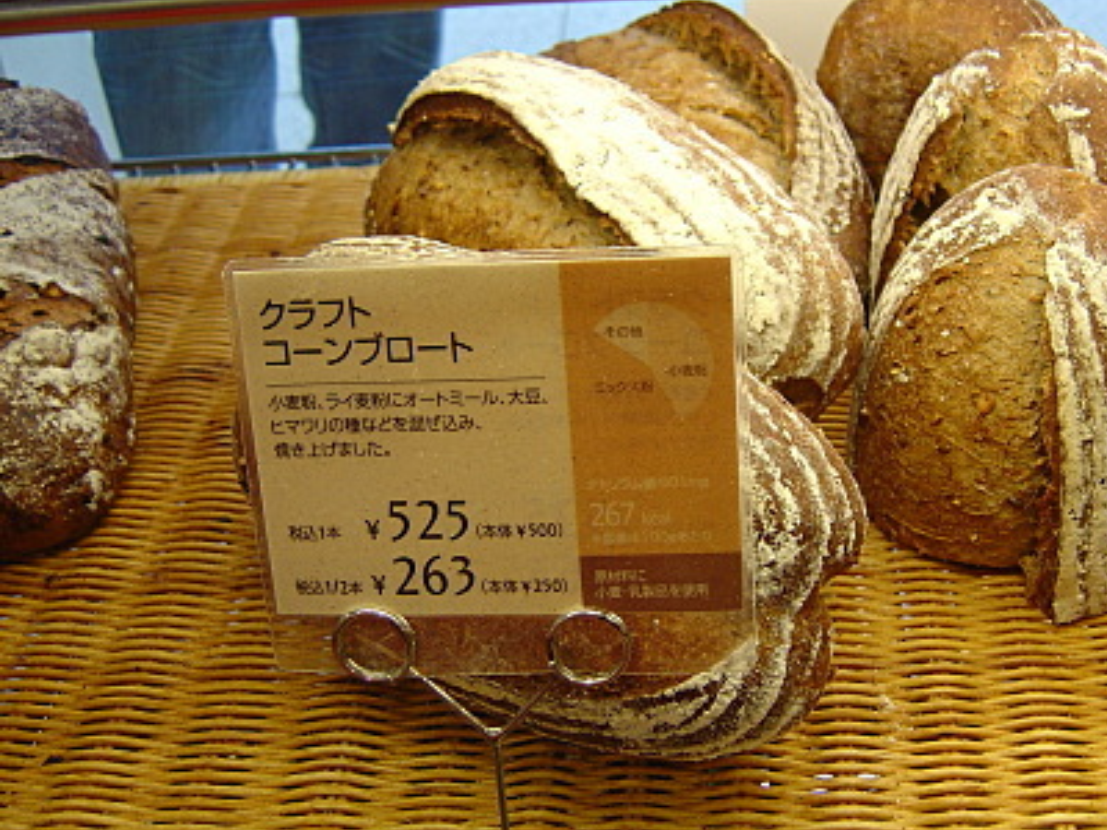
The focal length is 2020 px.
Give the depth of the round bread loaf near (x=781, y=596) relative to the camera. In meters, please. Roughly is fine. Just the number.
0.59
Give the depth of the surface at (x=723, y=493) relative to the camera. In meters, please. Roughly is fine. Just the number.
0.50
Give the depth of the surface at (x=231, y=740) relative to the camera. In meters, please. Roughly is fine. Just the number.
0.63
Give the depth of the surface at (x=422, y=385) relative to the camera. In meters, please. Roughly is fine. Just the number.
0.50
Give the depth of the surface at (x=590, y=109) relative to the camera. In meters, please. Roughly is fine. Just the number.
0.71
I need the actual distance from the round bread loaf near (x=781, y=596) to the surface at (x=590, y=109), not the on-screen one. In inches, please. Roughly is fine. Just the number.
8
